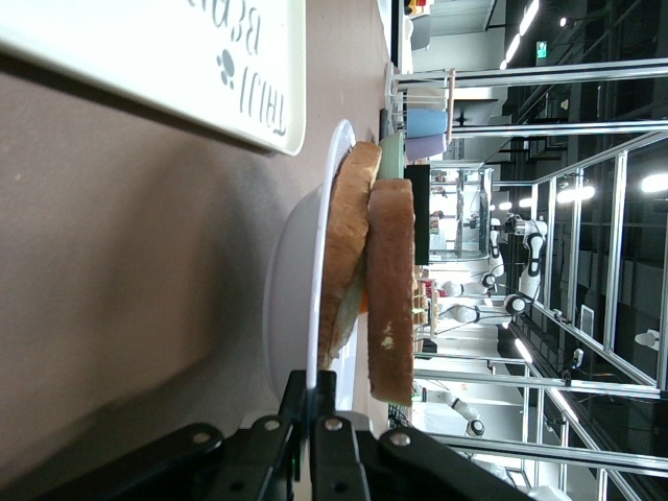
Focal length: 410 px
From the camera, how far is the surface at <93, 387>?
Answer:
133 millimetres, roughly.
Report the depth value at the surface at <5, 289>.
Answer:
That's 105 millimetres.
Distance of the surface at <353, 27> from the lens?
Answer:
Approximately 589 millimetres.
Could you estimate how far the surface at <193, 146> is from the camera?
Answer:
It's roughly 189 millimetres from the lens.
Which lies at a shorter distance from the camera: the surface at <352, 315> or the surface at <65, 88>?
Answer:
The surface at <65, 88>.
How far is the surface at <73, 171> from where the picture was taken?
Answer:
Maybe 124 millimetres.
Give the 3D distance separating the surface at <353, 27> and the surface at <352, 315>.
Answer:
About 551 millimetres apart.
